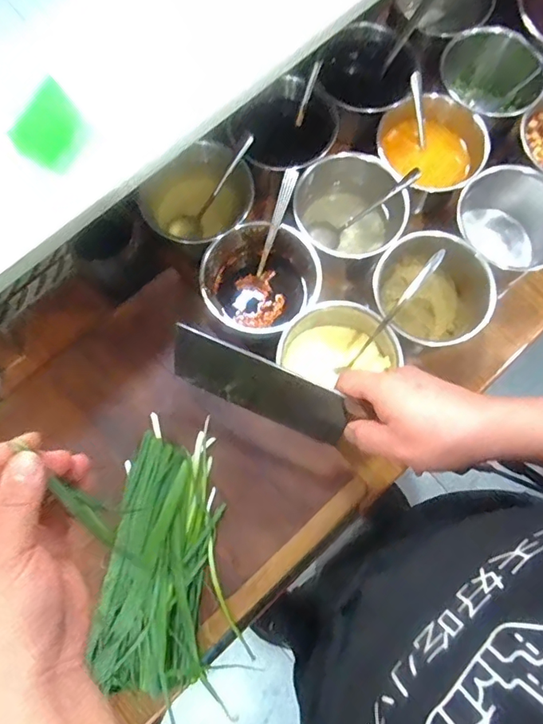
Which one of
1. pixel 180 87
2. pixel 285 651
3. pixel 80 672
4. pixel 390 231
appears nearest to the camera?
pixel 80 672

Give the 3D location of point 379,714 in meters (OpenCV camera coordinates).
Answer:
(0.054, 0.176, 0.253)

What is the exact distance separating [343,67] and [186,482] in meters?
0.564

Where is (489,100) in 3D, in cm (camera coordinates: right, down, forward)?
(30.3, -36.3, 71.3)

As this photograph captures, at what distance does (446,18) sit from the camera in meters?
0.744

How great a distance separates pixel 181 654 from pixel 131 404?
0.259 metres

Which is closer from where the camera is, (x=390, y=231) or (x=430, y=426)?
(x=430, y=426)

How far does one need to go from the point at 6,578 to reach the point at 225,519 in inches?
11.70

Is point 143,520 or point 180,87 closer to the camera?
point 143,520

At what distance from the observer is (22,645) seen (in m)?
0.271

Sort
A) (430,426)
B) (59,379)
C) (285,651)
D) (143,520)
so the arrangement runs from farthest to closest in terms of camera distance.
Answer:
(285,651), (59,379), (143,520), (430,426)

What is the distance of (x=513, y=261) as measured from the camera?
66.1 centimetres

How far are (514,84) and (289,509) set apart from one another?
64.1 cm

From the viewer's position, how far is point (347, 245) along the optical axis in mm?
649

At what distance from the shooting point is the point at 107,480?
0.557m

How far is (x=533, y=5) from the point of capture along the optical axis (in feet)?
2.310

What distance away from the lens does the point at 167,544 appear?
1.673 feet

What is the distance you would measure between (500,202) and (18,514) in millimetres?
633

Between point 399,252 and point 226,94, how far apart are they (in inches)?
26.00

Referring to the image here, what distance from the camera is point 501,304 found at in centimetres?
64.8

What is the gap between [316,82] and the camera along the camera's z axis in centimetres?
63.3

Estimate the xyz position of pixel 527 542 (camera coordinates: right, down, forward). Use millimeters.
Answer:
(138, 97, 273)

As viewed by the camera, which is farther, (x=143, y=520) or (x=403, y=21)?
(x=403, y=21)
